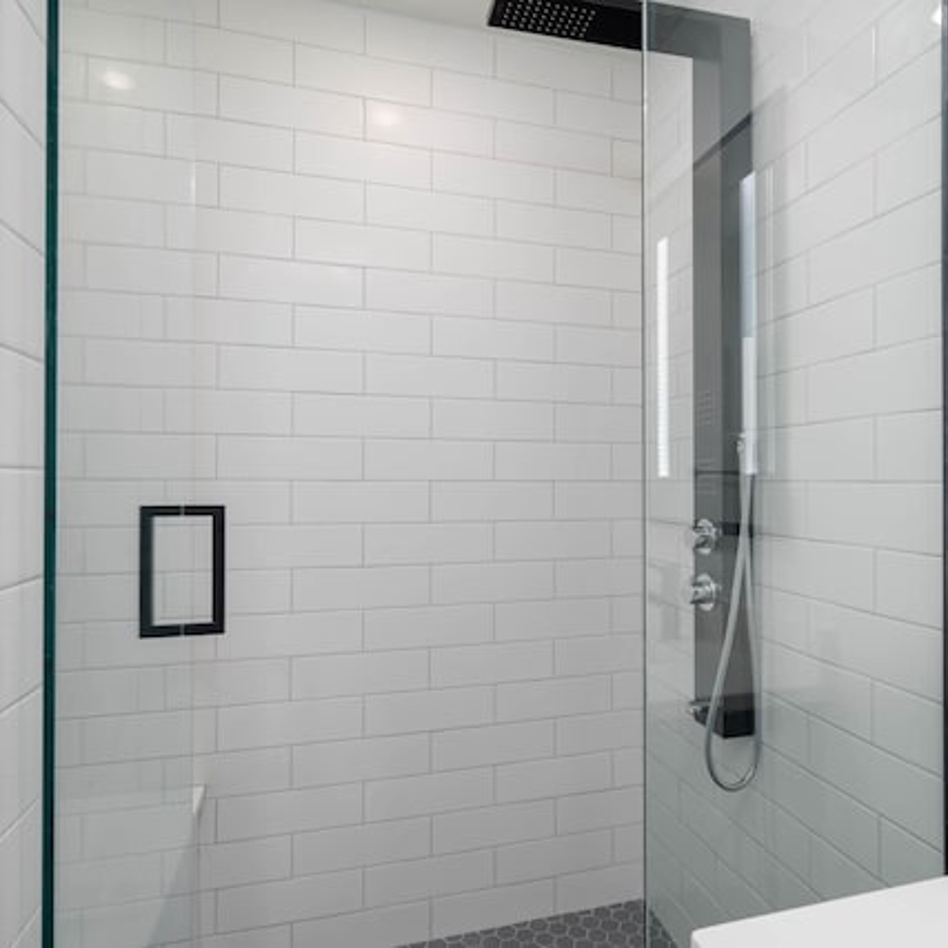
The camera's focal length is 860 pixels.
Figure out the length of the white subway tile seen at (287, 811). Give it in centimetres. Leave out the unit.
30

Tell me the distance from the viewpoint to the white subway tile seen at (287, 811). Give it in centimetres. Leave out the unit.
174

